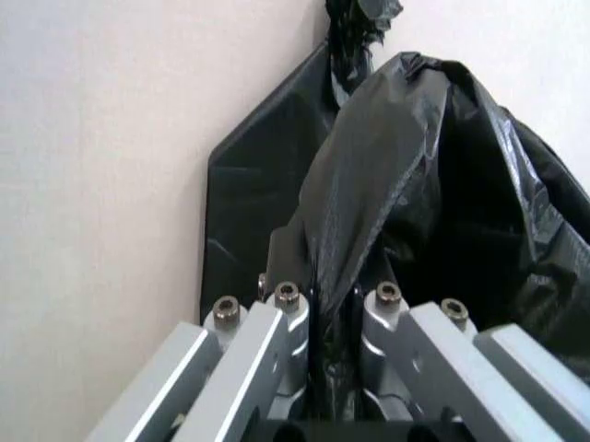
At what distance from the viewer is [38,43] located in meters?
0.224

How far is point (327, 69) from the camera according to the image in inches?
13.36

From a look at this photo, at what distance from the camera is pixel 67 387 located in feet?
1.002

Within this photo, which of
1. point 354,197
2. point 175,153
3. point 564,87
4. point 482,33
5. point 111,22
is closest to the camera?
point 354,197

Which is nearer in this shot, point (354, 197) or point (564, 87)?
point (354, 197)

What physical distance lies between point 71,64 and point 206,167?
0.128 meters

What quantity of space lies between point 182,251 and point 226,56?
6.35 inches

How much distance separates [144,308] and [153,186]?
10.4 centimetres

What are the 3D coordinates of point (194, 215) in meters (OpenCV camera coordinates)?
(-0.107, -0.007, 0.325)

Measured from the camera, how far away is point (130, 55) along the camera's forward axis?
256 mm

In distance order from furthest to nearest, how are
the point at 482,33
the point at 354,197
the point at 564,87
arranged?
the point at 564,87
the point at 482,33
the point at 354,197

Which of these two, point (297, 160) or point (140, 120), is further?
point (297, 160)

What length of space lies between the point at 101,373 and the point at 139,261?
0.104 meters

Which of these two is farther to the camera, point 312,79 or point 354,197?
point 312,79

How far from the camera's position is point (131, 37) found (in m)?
0.253

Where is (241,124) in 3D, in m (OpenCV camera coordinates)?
(-0.056, -0.079, 0.317)

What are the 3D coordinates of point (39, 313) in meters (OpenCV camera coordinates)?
(-0.235, 0.062, 0.274)

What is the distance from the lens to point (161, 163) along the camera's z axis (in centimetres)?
29.3

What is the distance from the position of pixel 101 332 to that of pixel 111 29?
219mm

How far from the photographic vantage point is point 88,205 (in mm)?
271

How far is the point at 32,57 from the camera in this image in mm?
225

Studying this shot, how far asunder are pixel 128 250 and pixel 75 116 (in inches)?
4.03

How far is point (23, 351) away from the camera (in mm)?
275
